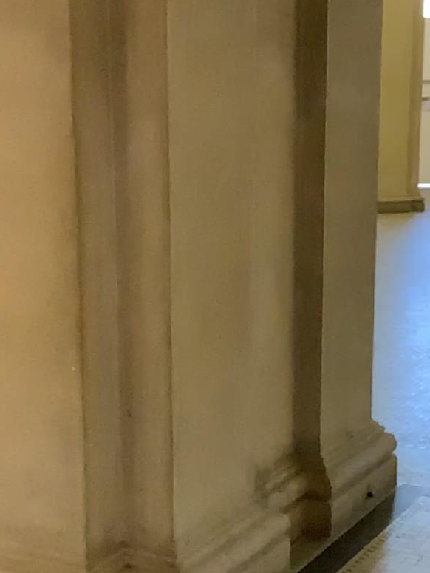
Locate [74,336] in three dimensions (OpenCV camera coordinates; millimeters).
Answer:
(-392, 142, 3310)

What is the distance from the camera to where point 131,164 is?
3335 mm

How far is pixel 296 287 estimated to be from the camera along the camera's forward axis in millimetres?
4319

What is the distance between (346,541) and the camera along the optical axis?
4.18m

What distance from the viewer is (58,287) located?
3270 millimetres

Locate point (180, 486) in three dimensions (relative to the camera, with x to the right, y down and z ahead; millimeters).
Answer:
(-102, 592, 3457)

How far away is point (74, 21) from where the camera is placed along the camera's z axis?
3220mm

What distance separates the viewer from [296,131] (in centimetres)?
421

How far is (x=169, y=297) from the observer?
340cm

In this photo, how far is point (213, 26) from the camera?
350 cm

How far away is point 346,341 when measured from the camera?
14.9 feet
